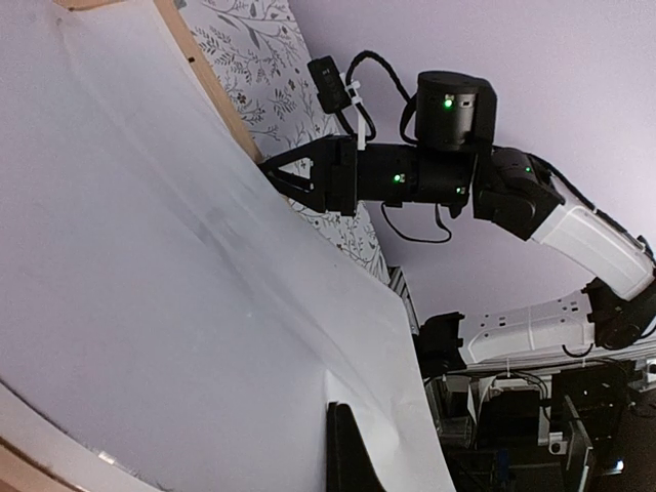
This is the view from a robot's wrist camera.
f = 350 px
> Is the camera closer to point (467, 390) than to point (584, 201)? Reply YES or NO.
NO
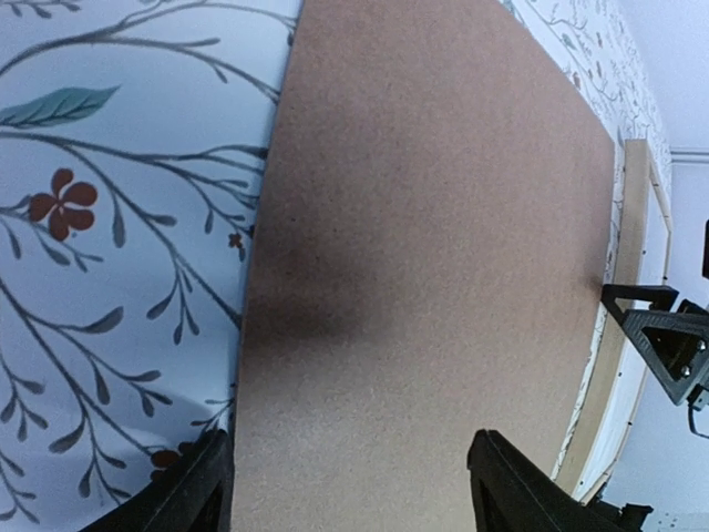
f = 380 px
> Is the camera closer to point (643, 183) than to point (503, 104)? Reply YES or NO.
NO
